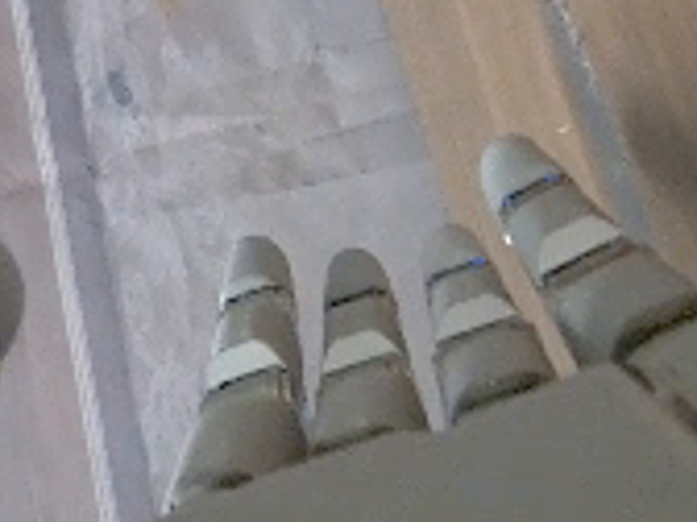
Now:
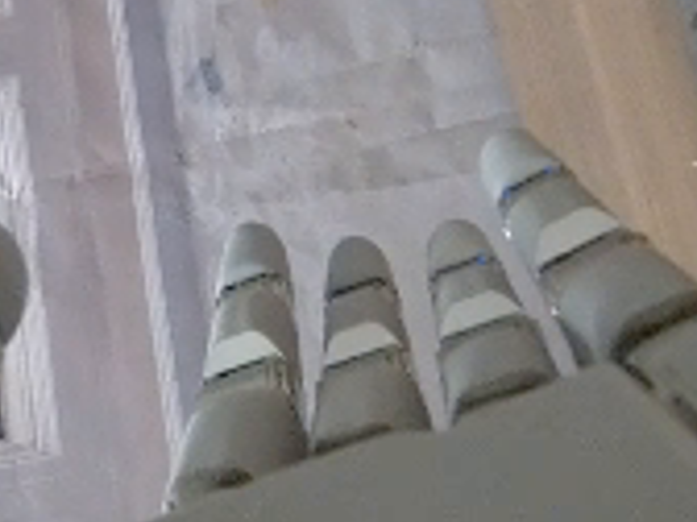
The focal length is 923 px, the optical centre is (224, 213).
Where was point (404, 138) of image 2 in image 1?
[311, 140]
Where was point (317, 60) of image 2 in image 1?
[222, 68]
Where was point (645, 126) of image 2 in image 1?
[518, 102]
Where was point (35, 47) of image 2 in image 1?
out of view
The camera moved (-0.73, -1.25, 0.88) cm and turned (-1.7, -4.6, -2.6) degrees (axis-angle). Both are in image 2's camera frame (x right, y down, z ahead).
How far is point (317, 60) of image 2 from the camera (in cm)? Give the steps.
In image 1: (222, 68)
Lens distortion: small, but non-square pixels can throw off triangulation
Estimated depth: about 50.7 cm
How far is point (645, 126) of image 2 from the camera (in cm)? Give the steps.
In image 1: (518, 102)
Lens distortion: small, but non-square pixels can throw off triangulation
Estimated depth: about 27.4 cm
